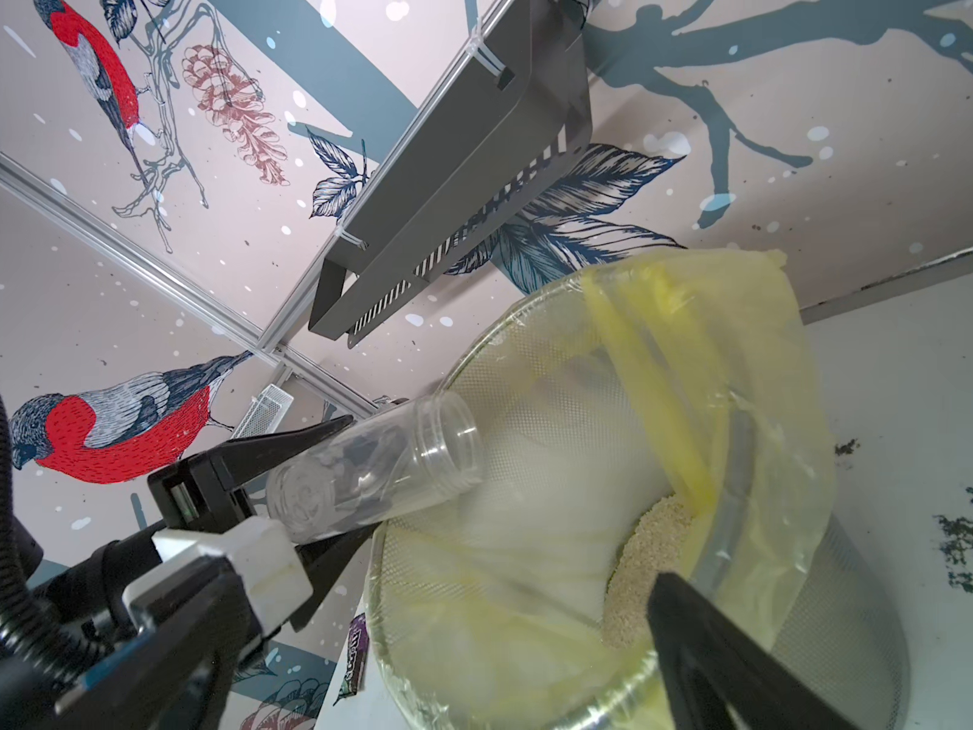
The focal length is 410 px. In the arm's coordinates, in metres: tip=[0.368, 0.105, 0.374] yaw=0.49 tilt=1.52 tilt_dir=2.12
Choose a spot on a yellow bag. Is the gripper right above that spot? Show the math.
Yellow bag: pixel (753, 354)
Where the gripper would land: (656, 718)
Offset right in the image ≈ 0.090 m
Offset up in the image ≈ 0.086 m
Image right, in the arm's axes = (cos(yaw), sin(yaw)) = (cos(0.49), sin(0.49)) = (0.882, 0.471)
Image up, in the arm's axes = (-sin(yaw), cos(yaw)) = (-0.471, 0.882)
Move = offset right × image right + offset up × image up = 0.090 × (0.882, 0.471) + 0.086 × (-0.471, 0.882) = (0.039, 0.118) m
New position = tip + move = (0.368, 0.105) + (0.039, 0.118) = (0.407, 0.223) m
Distance to move = √(0.039² + 0.118²) = 0.124 m
Lined up (within 0.02 m)? 0.124 ≥ 0.02, so no
